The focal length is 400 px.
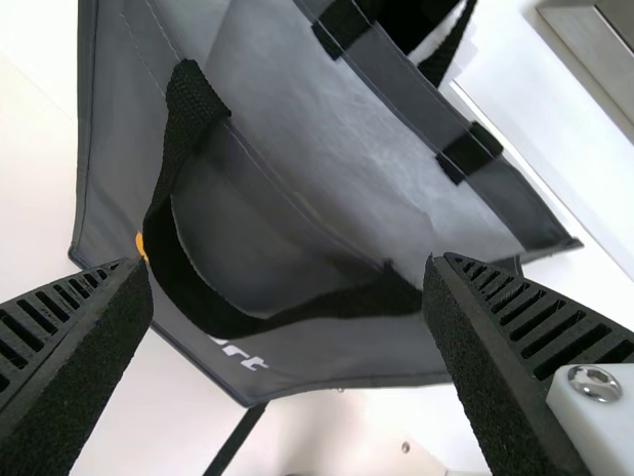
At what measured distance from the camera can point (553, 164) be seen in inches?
16.97

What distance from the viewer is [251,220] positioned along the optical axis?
0.192 meters

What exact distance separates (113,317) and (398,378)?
8.23 inches

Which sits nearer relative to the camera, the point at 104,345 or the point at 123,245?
the point at 104,345

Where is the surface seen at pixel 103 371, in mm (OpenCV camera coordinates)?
(-46, 29, 86)

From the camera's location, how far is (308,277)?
20.2 cm

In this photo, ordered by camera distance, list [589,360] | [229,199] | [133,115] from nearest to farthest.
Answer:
[589,360], [229,199], [133,115]

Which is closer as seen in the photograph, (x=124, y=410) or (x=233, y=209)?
(x=233, y=209)

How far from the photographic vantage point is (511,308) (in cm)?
8.7

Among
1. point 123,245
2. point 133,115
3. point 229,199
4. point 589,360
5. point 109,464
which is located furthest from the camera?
point 109,464

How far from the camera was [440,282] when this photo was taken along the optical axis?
0.339 ft

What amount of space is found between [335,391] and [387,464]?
13.0 centimetres

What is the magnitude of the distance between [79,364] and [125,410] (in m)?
0.433

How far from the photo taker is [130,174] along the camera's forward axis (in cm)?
26.7

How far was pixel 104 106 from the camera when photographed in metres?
0.241

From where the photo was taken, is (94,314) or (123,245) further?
(123,245)

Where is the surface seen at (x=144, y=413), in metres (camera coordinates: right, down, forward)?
(-0.194, 0.198, 0.448)

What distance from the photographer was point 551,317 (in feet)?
0.267

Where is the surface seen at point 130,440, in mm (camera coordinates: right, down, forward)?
(-203, 220, 431)

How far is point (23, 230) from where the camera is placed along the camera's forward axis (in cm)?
45.6

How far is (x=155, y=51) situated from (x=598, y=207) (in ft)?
1.521

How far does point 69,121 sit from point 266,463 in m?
0.512

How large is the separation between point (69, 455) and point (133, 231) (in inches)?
10.70
